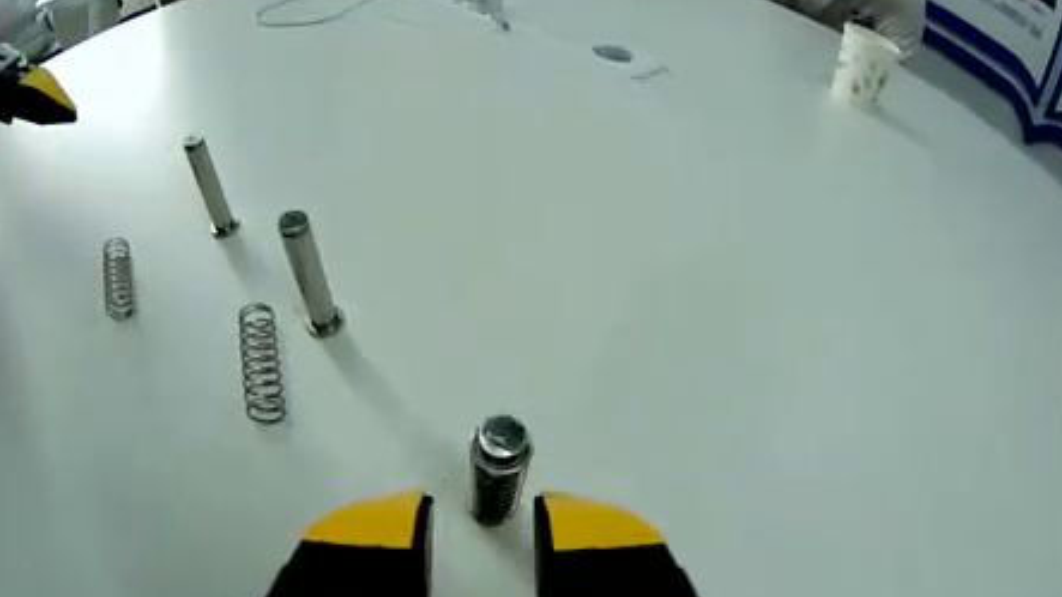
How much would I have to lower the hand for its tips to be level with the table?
~3.7 cm
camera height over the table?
~16.9 cm
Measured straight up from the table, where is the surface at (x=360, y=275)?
~0.0 cm
